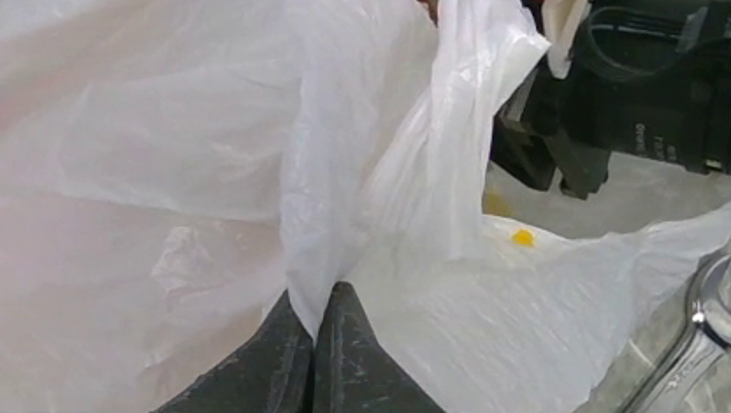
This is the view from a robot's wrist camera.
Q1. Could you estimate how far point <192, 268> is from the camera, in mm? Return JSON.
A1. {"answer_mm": 170}

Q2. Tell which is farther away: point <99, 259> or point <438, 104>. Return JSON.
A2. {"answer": "point <99, 259>"}

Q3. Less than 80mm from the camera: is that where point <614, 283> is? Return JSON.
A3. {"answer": false}

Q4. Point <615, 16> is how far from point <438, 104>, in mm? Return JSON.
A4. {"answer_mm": 108}

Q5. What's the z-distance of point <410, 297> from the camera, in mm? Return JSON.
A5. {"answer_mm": 163}

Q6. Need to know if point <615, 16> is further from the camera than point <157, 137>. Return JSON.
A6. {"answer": true}

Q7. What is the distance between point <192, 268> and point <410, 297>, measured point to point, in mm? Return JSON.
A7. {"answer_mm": 49}

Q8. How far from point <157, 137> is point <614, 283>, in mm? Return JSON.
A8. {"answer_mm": 115}

